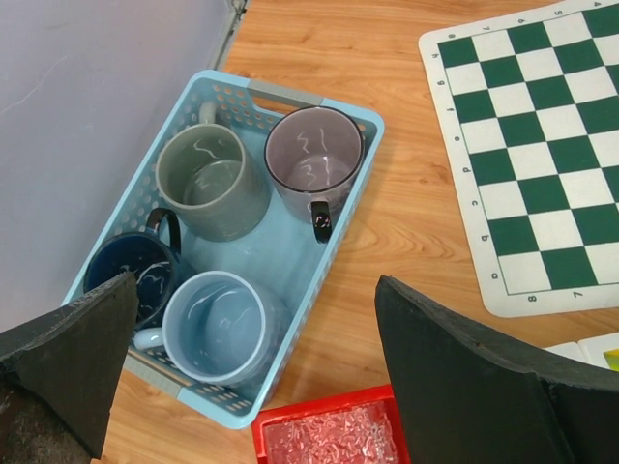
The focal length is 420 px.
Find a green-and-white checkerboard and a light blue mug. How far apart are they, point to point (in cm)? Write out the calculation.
Green-and-white checkerboard: at (544, 74), depth ~ 43.8 cm
Light blue mug: at (220, 335), depth ~ 41.8 cm
Difference across the image ~ 43.5 cm
Depth difference = 43.8 - 41.8 = 2.0 cm
Straight-line distance = sqrt(difference across the image**2 + depth difference**2) = sqrt(43.5**2 + 2.0**2) = 43.5 cm
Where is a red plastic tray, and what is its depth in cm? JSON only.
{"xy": [379, 393], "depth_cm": 30.3}
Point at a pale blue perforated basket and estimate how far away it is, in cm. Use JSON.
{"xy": [277, 256], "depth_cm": 43.9}
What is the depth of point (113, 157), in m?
0.464
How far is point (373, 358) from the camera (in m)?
0.387
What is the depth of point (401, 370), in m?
0.122
